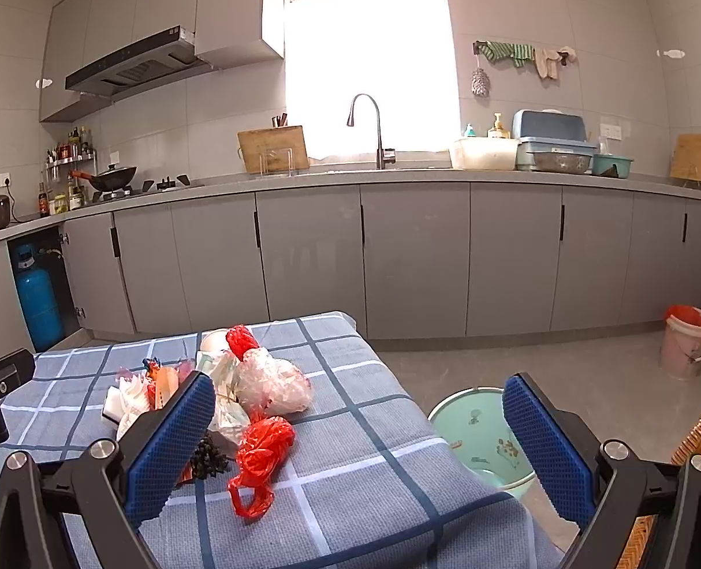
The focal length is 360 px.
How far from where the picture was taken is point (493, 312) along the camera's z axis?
1.437 metres

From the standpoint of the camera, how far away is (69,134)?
1.827 meters

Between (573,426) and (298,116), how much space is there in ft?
6.549

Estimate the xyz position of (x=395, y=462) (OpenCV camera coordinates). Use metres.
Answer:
(0.048, 0.195, 0.354)

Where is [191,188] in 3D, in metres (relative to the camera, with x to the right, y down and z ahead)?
(-0.686, -0.408, 1.395)

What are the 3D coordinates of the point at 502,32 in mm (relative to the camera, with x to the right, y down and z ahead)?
(841, -1408, 1490)

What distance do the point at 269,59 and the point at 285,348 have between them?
177.0cm

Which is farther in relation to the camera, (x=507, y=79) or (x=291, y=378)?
(x=507, y=79)

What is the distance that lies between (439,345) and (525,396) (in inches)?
58.59

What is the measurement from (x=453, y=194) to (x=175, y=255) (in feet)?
4.093

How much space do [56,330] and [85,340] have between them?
213mm

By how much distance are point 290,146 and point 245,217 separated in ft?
1.787

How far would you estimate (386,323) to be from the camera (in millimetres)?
1506

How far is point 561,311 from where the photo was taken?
1398 millimetres

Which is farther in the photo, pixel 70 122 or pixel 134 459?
pixel 70 122

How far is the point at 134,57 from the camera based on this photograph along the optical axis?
51.57 inches

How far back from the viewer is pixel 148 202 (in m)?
1.440

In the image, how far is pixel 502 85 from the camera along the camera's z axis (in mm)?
1602

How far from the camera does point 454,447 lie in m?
0.640

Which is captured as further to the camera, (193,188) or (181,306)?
(181,306)

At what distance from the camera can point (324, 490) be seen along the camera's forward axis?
0.322m

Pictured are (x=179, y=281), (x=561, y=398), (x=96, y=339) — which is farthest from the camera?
(x=96, y=339)

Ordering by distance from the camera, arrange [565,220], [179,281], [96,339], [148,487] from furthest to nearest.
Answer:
[96,339]
[179,281]
[565,220]
[148,487]
